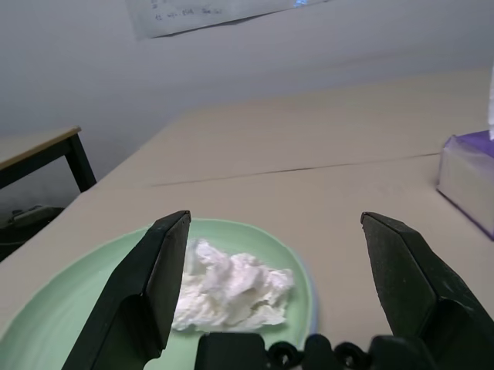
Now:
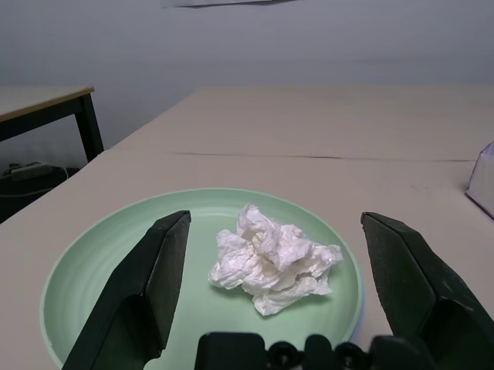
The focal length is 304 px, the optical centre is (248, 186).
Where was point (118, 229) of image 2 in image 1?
[79, 277]
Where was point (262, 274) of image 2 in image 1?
[211, 311]
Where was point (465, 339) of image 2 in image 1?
on the gripper
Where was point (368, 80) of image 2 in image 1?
[349, 81]
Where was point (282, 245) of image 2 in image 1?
[234, 276]
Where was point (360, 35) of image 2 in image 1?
[334, 39]
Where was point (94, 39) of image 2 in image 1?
[77, 80]
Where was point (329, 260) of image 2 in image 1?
[280, 286]
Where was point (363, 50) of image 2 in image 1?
[338, 53]
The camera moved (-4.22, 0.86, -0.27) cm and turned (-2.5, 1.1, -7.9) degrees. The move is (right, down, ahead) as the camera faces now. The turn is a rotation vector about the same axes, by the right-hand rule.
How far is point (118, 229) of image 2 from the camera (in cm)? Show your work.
Same point in image 1: (79, 277)
Lens distortion: small
With the camera's turn undone = (79, 277) rotated by (2.5, -1.1, 7.9) degrees = (63, 239)
Disparity in x = 63 - 118 = -55 px
Pixels from centre = 63 - 248 = -185 px
Depth = (focal length * move right - pixels from centre * move ahead) / disparity = (304 * (-4.22) - (-185) * (-0.27)) / (-55) = (-1282.88 - 49.95) / (-55) = -1332.83 / (-55) = 24.2 cm
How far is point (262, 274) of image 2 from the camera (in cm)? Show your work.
Same point in image 1: (211, 311)
Lens distortion: small
With the camera's turn undone = (211, 311) rotated by (2.5, -1.1, 7.9) degrees = (190, 290)
Disparity in x = 190 - 262 = -72 px
Pixels from centre = 190 - 248 = -58 px
Depth = (focal length * move right - pixels from centre * move ahead) / disparity = (304 * (-4.22) - (-58) * (-0.27)) / (-72) = (-1282.88 - 15.66) / (-72) = -1298.54 / (-72) = 18.0 cm
